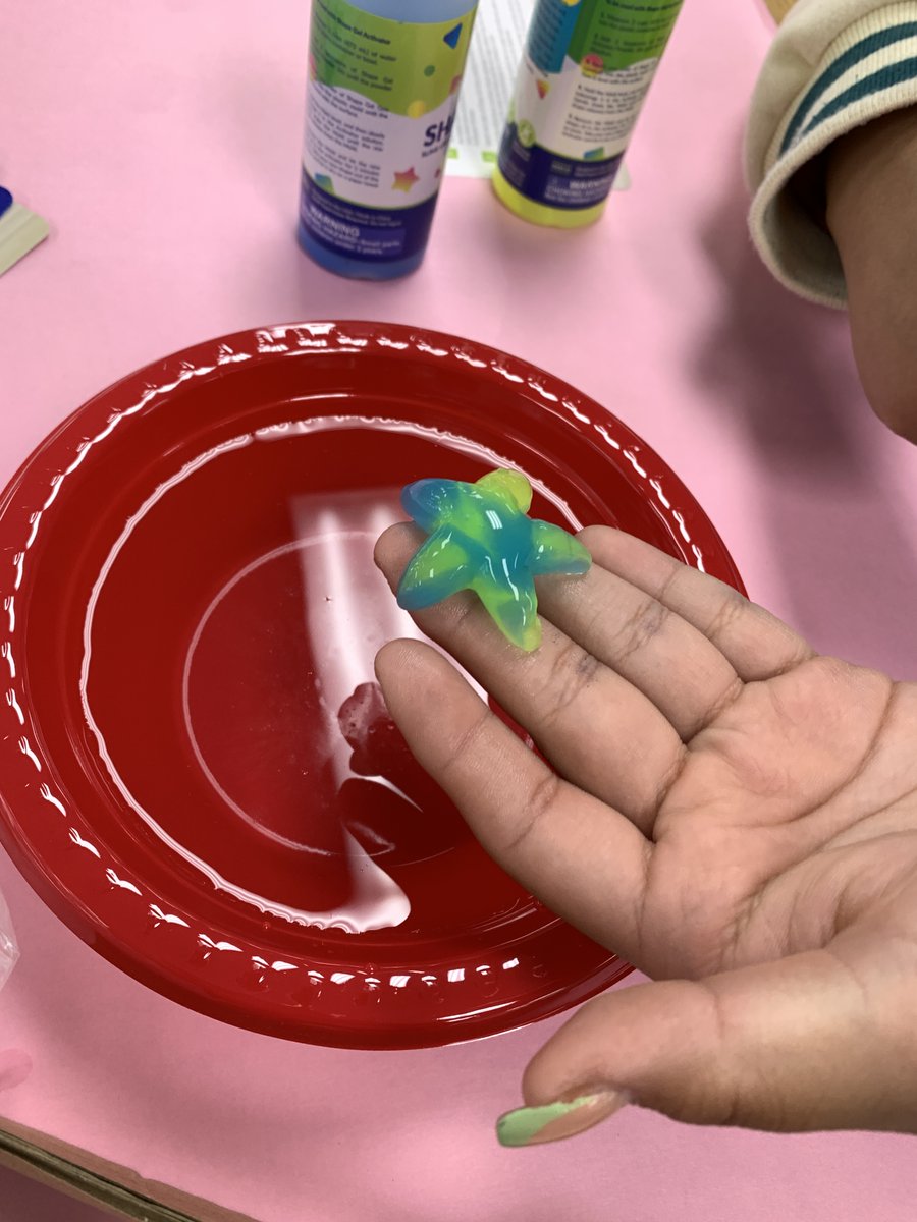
- 3D distance between the gel star shape at pixel (485, 550) and the point at (774, 560): 127mm
- the gel star shape depth (from camera): 285mm
- depth to the point at (311, 859): 313mm
- the point at (774, 560) depth from viewpoint: 383mm
- the point at (137, 704) observed depth: 319mm
- viewer distance to the point at (682, 879): 257mm
- the point at (137, 704) / the point at (311, 859) distance: 54mm
